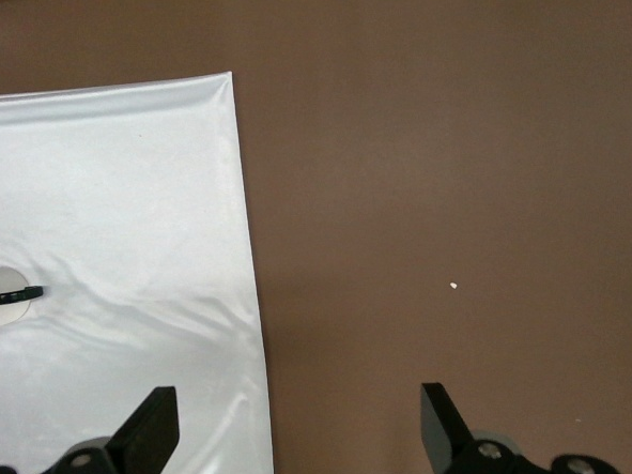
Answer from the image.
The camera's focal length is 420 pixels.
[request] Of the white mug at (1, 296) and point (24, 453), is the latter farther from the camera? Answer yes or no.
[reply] Yes
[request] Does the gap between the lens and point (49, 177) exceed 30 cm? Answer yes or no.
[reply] Yes
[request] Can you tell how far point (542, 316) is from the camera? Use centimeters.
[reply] 62.5 cm
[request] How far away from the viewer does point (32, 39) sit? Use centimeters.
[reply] 62.7 cm
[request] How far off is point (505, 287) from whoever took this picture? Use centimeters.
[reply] 62.4 cm
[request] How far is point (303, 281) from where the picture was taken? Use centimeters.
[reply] 63.5 cm
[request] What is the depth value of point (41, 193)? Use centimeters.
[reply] 64.0 cm
